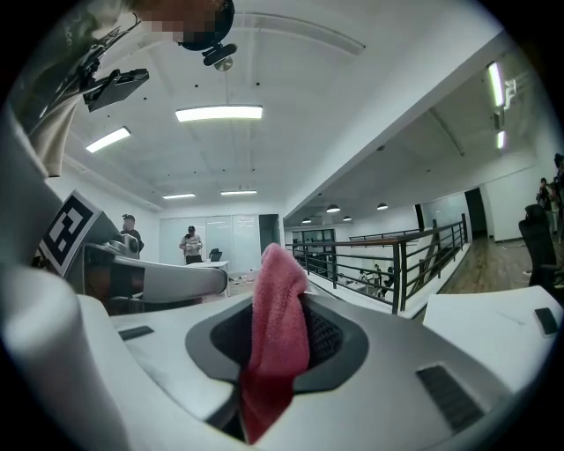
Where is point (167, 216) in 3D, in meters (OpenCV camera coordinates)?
(-4.872, -0.328, 4.720)

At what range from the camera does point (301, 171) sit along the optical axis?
3390 mm

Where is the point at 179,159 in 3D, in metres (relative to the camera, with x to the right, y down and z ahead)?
(-3.097, -1.958, 3.245)

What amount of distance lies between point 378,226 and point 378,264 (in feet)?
8.066

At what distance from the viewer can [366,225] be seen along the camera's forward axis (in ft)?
21.625

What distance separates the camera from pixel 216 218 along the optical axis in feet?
16.747

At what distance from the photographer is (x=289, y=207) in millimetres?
4781

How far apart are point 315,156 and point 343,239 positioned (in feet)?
19.218

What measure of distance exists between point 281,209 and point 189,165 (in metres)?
3.788

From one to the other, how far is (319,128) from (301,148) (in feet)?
3.022

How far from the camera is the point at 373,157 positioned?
3.305m

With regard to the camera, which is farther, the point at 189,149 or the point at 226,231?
the point at 226,231

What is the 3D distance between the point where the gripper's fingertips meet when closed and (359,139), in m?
2.018

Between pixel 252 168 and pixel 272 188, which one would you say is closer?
pixel 252 168

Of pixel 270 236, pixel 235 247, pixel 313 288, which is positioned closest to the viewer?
pixel 313 288

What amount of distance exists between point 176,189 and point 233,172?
2.866 m

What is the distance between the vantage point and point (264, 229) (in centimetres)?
612.6

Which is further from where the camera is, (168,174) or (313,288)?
(168,174)

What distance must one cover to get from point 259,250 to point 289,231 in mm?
2383

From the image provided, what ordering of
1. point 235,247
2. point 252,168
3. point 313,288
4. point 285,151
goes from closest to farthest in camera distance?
point 313,288 → point 285,151 → point 252,168 → point 235,247

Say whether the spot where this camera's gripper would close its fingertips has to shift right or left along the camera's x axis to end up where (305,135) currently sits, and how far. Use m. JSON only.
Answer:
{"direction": "right", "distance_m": 0.590}

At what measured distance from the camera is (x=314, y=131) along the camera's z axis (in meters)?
2.430

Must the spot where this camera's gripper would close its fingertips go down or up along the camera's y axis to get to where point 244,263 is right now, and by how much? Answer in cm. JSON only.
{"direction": "down", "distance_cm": 154.0}

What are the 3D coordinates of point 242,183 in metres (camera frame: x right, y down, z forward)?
(-1.570, -1.666, 5.263)

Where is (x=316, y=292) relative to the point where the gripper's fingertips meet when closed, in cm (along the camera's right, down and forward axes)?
(72.4, 130.5, 231.8)

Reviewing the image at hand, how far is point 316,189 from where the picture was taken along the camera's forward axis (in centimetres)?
277.7

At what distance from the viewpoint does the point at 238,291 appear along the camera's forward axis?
285.5cm
